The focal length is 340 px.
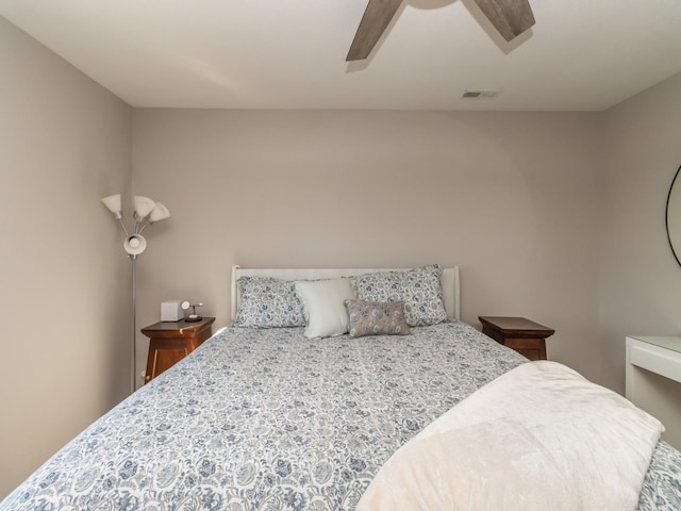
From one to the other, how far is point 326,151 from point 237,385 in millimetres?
2136

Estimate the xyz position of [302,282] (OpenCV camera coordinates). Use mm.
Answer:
(-275, 197, 2471)

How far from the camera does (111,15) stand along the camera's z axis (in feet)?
5.64

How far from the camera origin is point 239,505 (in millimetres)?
750

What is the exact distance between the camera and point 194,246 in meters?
2.93

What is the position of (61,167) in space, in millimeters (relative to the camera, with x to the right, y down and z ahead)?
(-1736, -546, 2111)

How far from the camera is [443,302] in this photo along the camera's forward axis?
263cm

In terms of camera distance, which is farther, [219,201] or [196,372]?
[219,201]

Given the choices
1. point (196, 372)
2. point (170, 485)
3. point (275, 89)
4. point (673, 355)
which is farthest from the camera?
point (275, 89)

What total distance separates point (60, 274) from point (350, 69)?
226cm

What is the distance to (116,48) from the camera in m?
2.01

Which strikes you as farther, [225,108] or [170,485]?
[225,108]

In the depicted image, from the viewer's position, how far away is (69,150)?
7.16 ft

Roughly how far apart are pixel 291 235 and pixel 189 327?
3.52ft

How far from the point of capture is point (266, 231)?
9.66 feet

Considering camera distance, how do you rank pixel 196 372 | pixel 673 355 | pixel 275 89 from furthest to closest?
pixel 275 89
pixel 673 355
pixel 196 372

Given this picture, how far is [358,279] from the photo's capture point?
2590 mm

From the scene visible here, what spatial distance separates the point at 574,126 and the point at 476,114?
0.87 m

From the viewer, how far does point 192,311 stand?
9.53 feet

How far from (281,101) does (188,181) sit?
3.42 feet

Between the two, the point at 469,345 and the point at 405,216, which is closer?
the point at 469,345

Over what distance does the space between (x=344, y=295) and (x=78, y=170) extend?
197cm

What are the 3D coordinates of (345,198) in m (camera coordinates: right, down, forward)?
(0.04, -0.49, 2.95)
